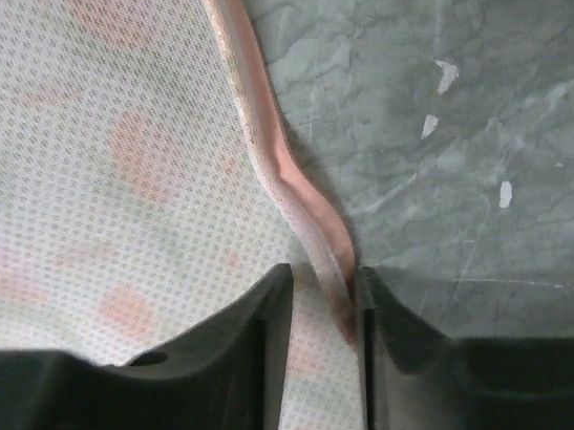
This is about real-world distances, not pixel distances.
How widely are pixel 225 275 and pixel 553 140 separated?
0.112 meters

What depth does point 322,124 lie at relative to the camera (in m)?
0.144

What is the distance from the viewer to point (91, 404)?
0.119ft

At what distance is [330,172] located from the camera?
146mm

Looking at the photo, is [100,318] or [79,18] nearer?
[79,18]

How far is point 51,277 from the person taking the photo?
16.5 cm

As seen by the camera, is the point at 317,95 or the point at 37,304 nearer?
the point at 317,95

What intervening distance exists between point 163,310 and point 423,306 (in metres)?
0.088

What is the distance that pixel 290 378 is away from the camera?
157mm

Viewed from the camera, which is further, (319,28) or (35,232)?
(35,232)

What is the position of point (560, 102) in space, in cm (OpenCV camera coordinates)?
(8.0, -3.3, 12.5)

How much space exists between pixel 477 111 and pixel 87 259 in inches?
5.34

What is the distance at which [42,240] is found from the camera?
0.162 meters

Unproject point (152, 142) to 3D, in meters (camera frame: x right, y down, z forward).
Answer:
(-0.041, -0.023, 0.148)

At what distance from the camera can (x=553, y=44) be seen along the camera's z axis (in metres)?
0.123

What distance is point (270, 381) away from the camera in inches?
3.58

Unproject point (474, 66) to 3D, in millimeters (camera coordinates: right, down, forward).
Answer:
(56, -44, 130)

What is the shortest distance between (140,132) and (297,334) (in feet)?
0.269

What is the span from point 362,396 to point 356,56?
10.7cm

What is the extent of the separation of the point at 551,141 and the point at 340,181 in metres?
0.065

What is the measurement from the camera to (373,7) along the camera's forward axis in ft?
0.440
